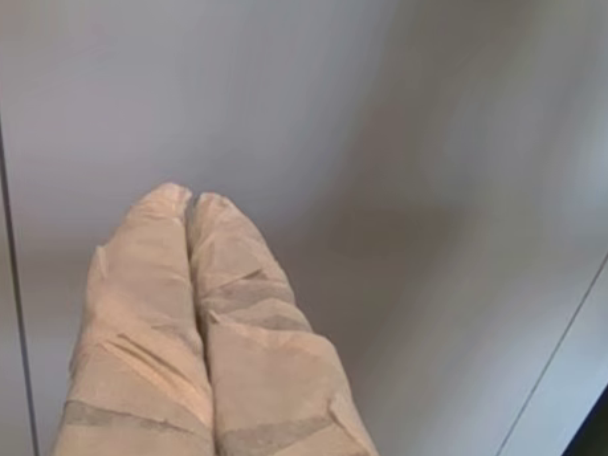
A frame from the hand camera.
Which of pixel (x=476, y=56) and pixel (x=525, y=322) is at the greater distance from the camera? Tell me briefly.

Pixel (x=525, y=322) is the farther one.

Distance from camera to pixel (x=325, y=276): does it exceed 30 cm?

Yes

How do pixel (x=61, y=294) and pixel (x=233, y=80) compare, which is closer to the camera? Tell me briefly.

The nearer one is pixel (x=233, y=80).

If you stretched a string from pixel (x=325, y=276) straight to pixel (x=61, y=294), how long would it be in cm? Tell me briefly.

Around 20.6 cm.

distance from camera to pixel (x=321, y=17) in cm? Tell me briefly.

Roughly 54.3 cm.

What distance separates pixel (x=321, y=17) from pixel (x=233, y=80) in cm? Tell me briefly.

That's roughly 6.4 cm.

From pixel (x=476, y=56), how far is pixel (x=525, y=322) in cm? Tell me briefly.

28.5 cm or so.

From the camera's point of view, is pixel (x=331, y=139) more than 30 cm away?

Yes

